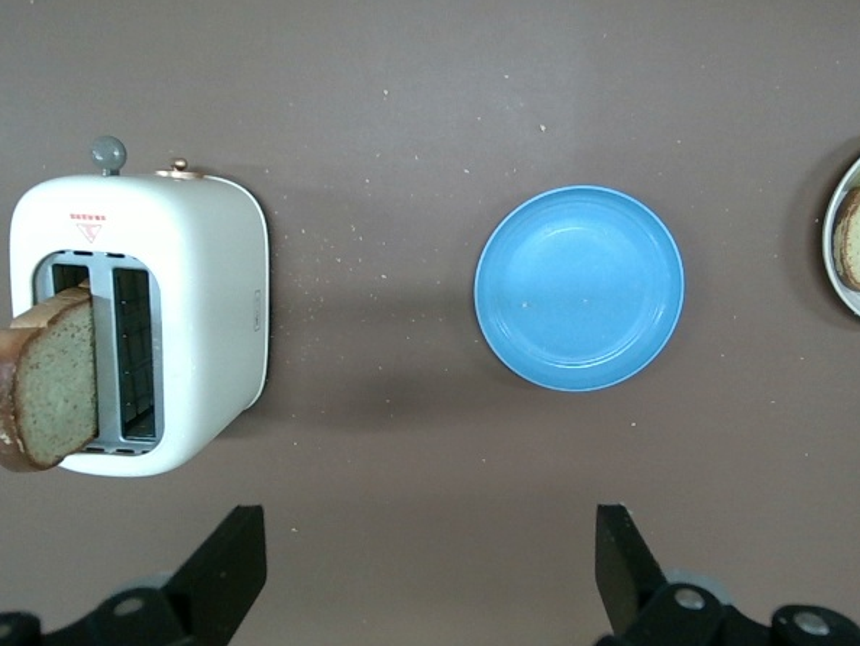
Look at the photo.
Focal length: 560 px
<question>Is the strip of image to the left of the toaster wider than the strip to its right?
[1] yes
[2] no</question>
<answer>2</answer>
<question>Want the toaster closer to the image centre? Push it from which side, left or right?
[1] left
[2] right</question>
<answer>1</answer>
